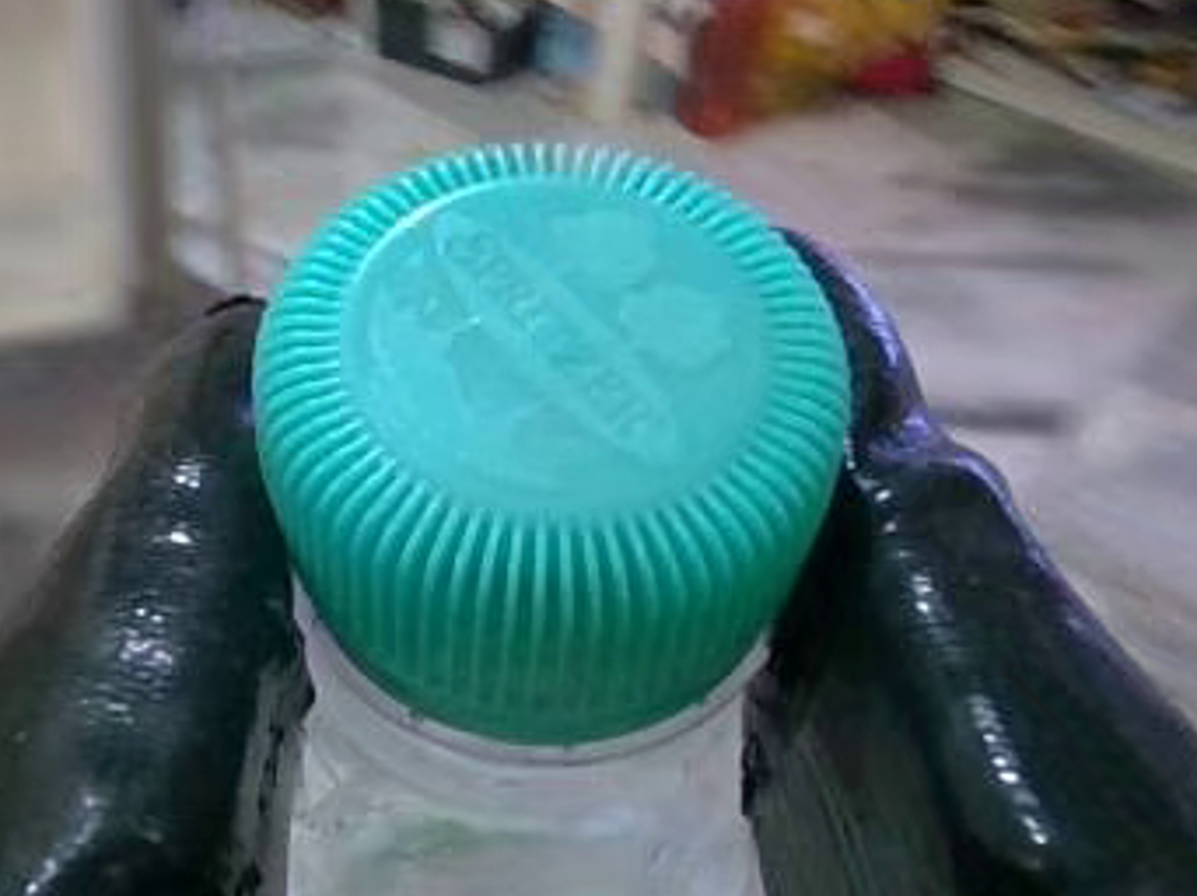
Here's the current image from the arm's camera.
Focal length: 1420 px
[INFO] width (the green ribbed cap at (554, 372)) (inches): 1
